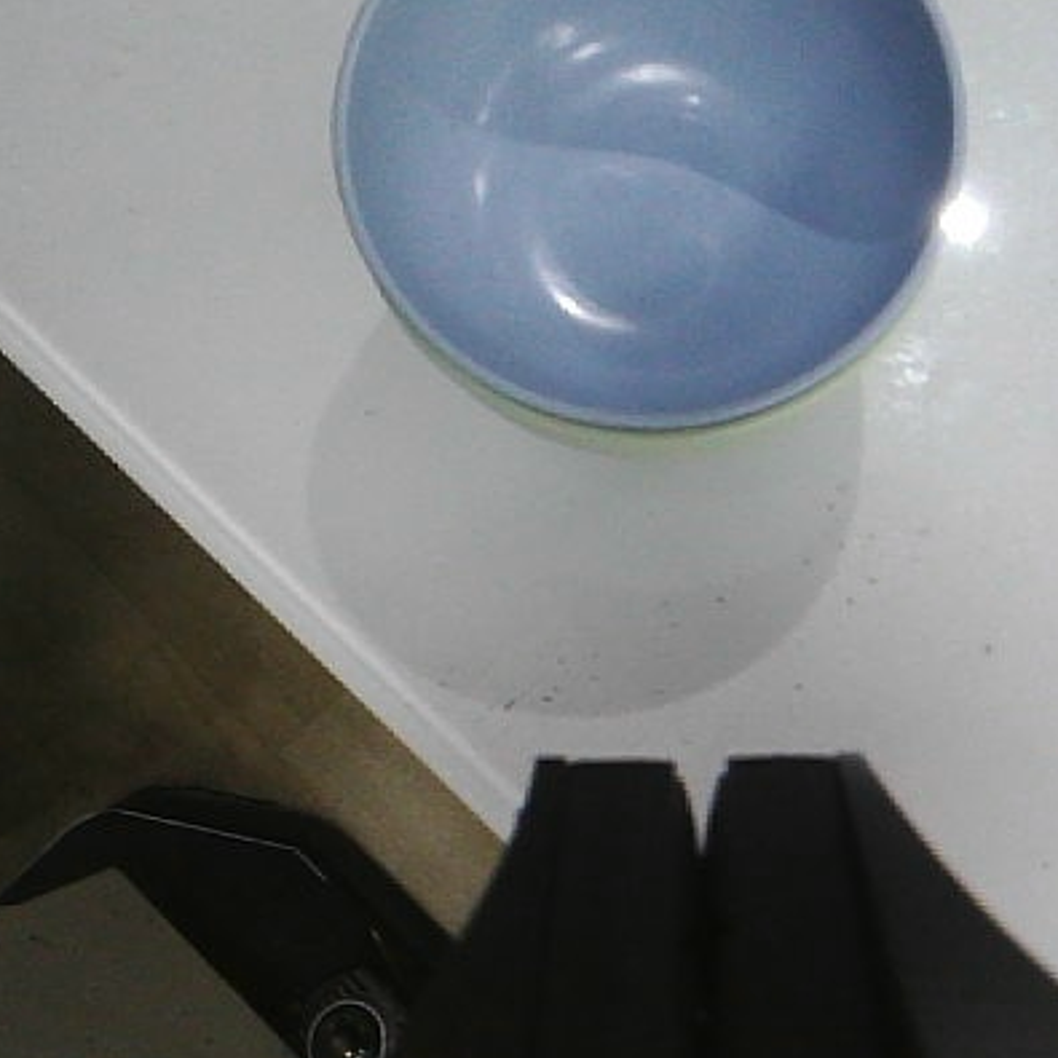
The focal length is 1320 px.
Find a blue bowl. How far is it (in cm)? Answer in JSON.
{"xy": [646, 119], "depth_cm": 34.2}
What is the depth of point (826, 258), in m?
0.323
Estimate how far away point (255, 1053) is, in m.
0.795
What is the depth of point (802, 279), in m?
0.326
